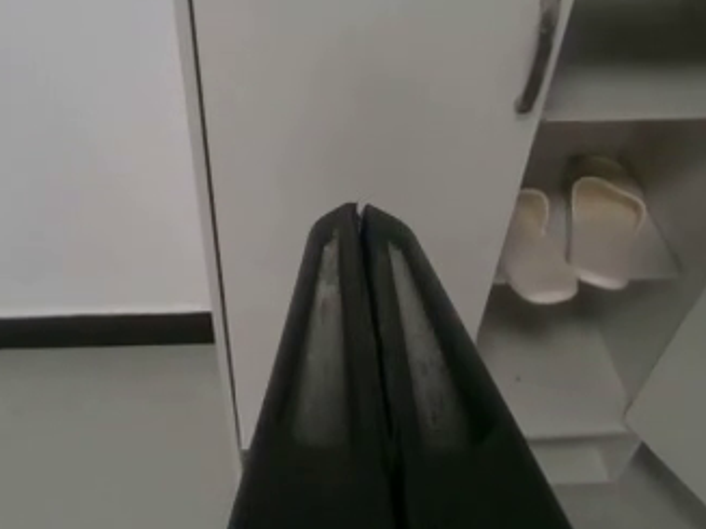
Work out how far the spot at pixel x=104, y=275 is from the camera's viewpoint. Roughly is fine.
1.10 m
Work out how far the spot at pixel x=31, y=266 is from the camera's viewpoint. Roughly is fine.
1.07 m
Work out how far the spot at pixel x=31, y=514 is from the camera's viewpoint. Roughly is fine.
1.01 m
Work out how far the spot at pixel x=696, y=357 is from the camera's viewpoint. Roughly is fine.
0.87 m
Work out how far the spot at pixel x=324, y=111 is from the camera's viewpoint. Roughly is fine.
0.55 m
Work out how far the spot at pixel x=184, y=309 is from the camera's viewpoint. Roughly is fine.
1.18 m
